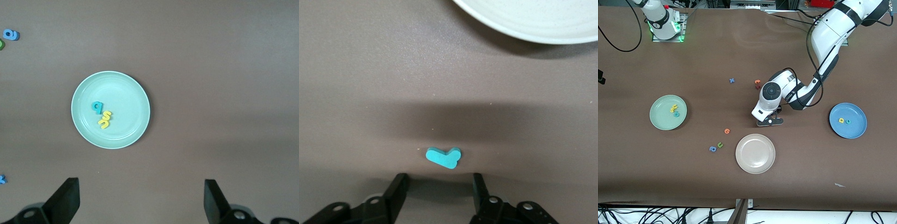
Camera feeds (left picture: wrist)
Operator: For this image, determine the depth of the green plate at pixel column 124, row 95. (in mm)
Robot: 546 mm.
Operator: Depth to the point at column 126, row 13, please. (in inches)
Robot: 20.2 in.
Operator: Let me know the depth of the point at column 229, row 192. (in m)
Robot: 0.586 m.
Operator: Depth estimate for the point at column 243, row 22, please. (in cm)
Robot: 49.8 cm.
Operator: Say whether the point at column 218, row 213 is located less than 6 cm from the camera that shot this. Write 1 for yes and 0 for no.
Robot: 0
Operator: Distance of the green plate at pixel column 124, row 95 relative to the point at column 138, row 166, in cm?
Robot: 20.1 cm.
